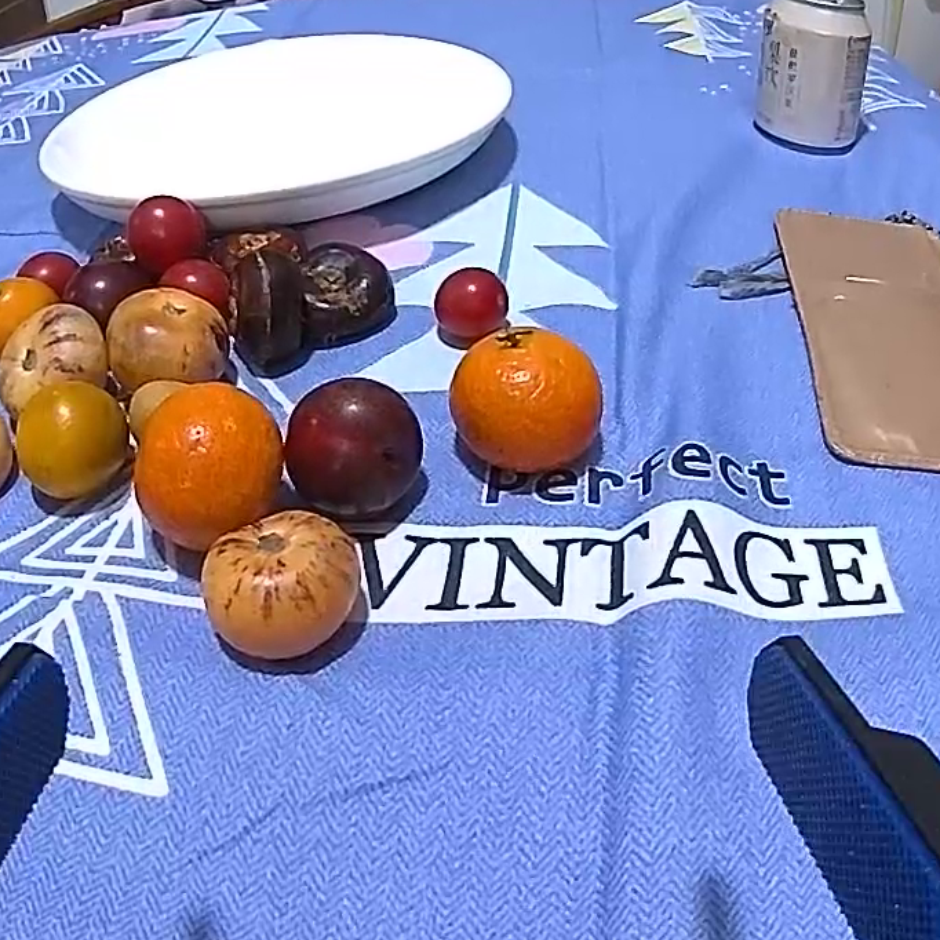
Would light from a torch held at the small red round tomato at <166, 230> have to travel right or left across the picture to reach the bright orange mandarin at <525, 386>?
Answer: right
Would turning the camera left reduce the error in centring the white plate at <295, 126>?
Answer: yes
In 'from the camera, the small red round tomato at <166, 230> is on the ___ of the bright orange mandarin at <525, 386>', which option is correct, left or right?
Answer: left
